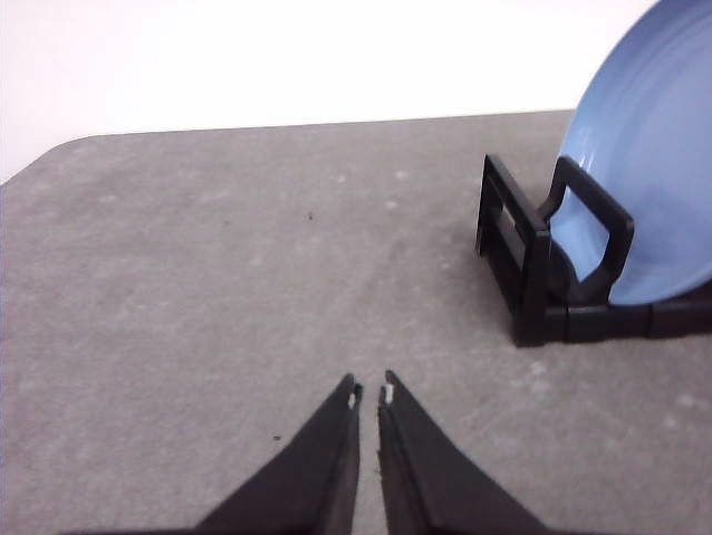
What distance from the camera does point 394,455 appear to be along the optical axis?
0.09 metres

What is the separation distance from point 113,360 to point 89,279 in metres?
0.11

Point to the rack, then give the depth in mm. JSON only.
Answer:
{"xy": [547, 269], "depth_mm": 282}

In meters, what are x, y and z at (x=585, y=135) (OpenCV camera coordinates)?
(0.176, -0.101, 0.387)

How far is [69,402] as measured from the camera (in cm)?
29.4

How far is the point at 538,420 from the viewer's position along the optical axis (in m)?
0.26

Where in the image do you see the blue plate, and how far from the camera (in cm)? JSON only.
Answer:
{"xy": [652, 156], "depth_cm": 33.6}

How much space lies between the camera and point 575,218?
0.37m

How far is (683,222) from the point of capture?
11.56 inches

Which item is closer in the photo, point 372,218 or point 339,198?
point 372,218

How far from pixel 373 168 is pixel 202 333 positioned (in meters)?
0.30

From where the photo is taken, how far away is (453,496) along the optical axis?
7.5 cm

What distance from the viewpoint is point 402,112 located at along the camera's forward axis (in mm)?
708

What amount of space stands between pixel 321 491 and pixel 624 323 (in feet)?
0.93

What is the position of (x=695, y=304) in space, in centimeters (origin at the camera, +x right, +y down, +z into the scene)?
(20.2, 2.2, 29.7)

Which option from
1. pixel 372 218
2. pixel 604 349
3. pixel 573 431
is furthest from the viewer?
pixel 372 218

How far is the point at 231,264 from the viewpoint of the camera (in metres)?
0.41

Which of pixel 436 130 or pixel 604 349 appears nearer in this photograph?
pixel 604 349

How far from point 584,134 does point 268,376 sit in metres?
0.29
